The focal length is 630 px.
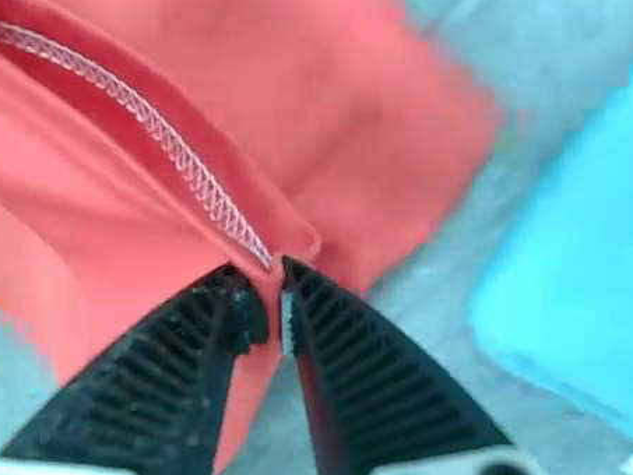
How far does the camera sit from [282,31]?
0.684 ft

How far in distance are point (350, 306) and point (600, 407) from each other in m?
0.180

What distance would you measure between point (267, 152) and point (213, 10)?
5.1 cm

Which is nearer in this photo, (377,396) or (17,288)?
(377,396)

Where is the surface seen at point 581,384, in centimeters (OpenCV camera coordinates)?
(9.6, 5.3, 23.8)

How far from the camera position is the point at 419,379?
0.324ft

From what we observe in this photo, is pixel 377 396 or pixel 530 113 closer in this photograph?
pixel 377 396

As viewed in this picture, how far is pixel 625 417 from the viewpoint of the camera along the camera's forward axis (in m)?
0.256

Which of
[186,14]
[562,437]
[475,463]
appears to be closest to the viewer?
[475,463]

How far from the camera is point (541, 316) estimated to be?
22.5 cm

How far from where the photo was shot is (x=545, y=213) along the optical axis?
221mm

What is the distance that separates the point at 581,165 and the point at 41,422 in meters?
0.186

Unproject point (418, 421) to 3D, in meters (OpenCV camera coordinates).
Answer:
(0.014, 0.026, 0.092)

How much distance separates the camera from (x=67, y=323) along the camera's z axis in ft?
0.714

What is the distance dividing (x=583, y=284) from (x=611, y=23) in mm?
90

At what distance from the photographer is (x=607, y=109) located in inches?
8.42

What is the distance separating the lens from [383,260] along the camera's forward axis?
233mm

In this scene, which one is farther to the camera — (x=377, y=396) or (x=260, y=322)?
(x=260, y=322)

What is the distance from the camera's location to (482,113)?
223mm

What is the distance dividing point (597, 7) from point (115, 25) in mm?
162

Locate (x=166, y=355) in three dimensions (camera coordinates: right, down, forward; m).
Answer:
(-0.024, 0.019, 0.102)

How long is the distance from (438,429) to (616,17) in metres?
0.182

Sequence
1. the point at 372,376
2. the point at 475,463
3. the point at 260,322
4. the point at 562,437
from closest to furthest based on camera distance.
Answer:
the point at 475,463 < the point at 372,376 < the point at 260,322 < the point at 562,437
